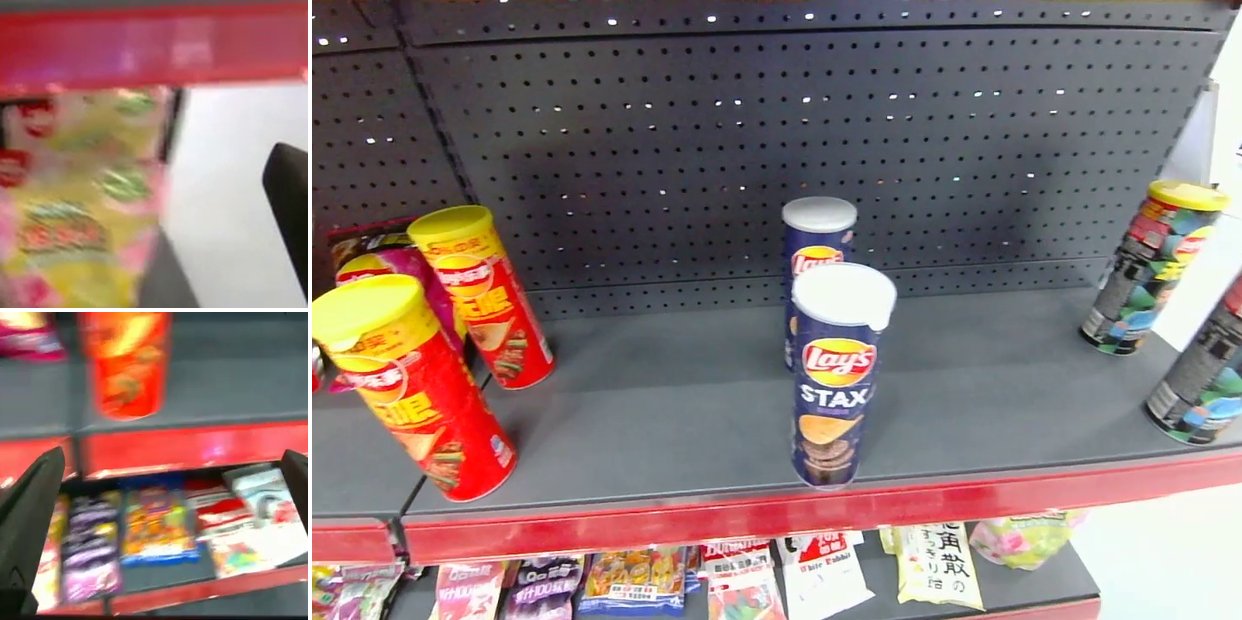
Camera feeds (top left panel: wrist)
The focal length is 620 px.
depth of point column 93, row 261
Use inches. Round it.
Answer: Roughly 23 inches.
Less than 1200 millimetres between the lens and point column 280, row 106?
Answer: no
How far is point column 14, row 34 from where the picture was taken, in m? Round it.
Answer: It's 0.30 metres away.
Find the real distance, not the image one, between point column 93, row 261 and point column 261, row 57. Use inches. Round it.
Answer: Around 12 inches.
